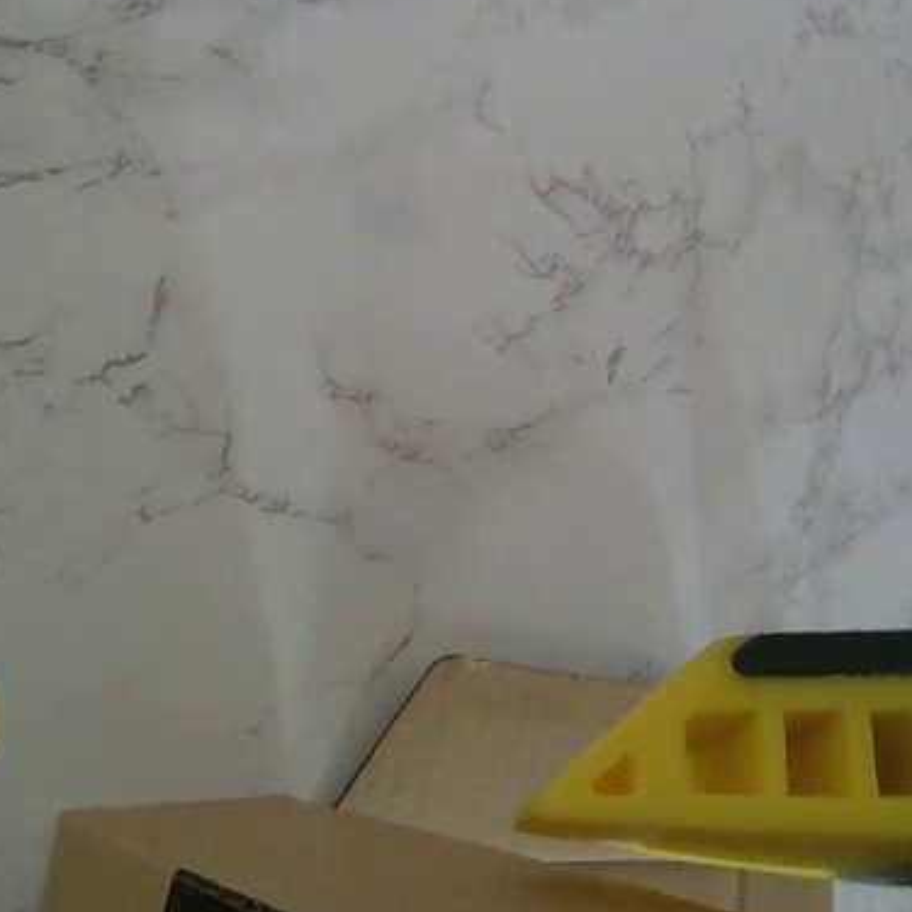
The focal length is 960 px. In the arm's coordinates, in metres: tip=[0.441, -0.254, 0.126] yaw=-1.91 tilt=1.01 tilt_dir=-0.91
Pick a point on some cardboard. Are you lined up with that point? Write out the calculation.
Cardboard: at (482, 730)
Spot straight below the gripper: (67, 662)
Gap right in the picture ≈ 0.095 m
Gap up in the picture ≈ -0.015 m
Picture right, in the arm's axes = (cos(yaw), sin(yaw)) = (cos(-1.91), sin(-1.91)) = (-0.333, -0.943)
Picture up, in the arm's axes = (-sin(yaw), cos(yaw)) = (0.943, -0.333)
Move = gap right × picture right + gap up × picture up = 0.095 × (-0.333, -0.943) + (-0.015) × (0.943, -0.333) = (-0.046, -0.085) m
Goal = tip + move = (0.441, -0.254) + (-0.046, -0.085) = (0.395, -0.339) m
Distance to move = √((-0.046)² + (-0.085)²) = 0.097 m
Lined up (within 0.02 m)? 0.097 ≥ 0.02, so no
